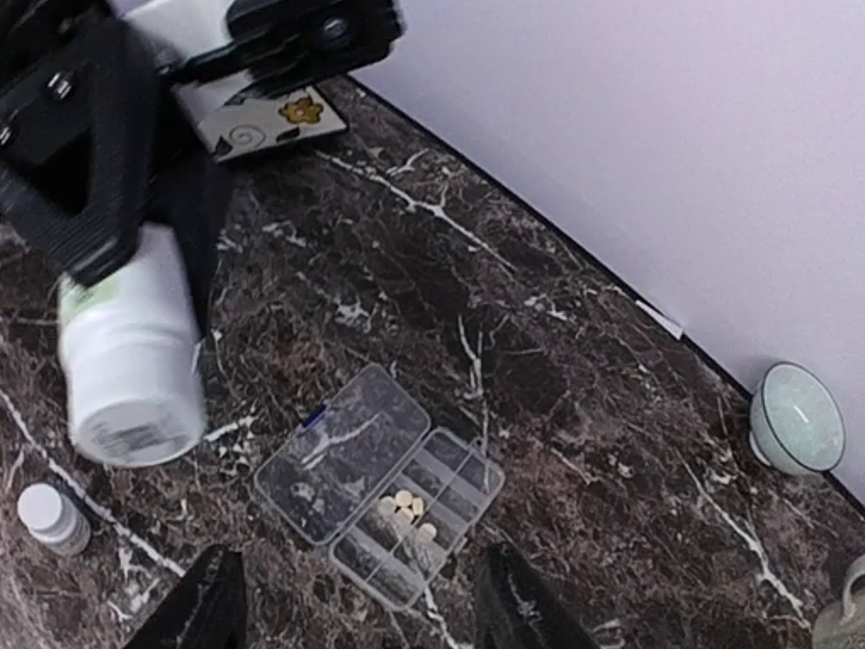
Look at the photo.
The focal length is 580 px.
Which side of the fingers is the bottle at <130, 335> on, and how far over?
0.043 metres to the left or so.
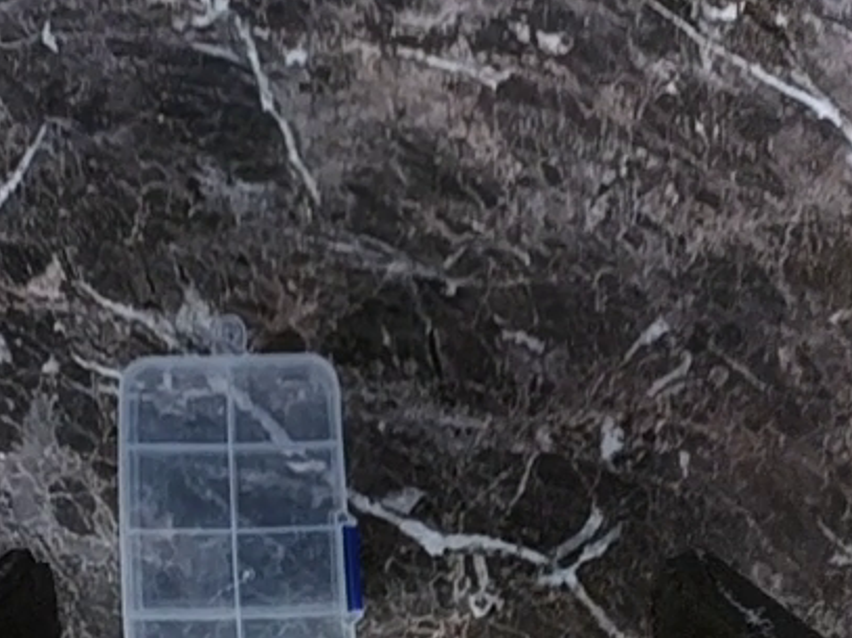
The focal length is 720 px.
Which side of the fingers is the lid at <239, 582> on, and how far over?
0.035 metres to the left or so.
